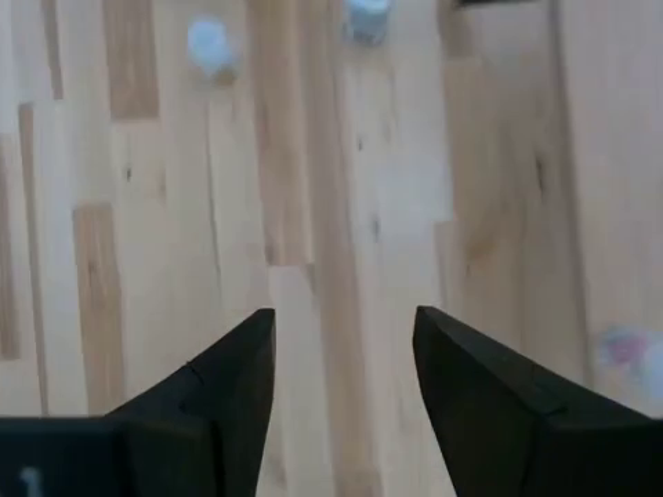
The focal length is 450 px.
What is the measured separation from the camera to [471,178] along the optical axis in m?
0.42

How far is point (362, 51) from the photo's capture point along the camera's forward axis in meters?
0.41

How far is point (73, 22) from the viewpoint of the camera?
403 millimetres

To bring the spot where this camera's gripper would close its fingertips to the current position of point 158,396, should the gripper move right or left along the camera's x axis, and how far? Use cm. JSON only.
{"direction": "left", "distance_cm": 2.8}

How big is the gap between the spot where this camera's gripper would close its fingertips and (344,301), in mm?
302

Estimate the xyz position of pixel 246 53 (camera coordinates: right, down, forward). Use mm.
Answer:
(-79, -180, 410)

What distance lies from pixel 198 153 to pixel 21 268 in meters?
0.20

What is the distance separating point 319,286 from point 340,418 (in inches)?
4.79

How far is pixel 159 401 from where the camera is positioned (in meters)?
0.06

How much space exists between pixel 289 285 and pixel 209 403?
34.9cm

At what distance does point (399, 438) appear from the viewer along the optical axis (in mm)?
409

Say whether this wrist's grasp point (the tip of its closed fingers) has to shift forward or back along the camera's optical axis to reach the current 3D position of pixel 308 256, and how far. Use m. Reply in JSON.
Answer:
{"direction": "forward", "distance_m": 0.300}

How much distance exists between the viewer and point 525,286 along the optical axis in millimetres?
416

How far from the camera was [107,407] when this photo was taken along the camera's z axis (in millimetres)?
398

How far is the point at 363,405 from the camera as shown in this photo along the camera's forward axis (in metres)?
0.41

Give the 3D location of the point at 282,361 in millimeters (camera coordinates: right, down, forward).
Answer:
(-45, 102, 406)

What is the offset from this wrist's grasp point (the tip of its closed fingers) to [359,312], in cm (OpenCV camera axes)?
(2.1, 3.9, 30.0)

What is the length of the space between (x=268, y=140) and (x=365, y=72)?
10.8 centimetres

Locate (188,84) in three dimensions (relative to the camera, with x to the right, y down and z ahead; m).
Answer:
(-0.133, -0.151, 0.407)

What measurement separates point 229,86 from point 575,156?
0.32m

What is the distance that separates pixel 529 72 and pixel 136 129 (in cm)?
36.5

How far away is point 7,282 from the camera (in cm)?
39.6
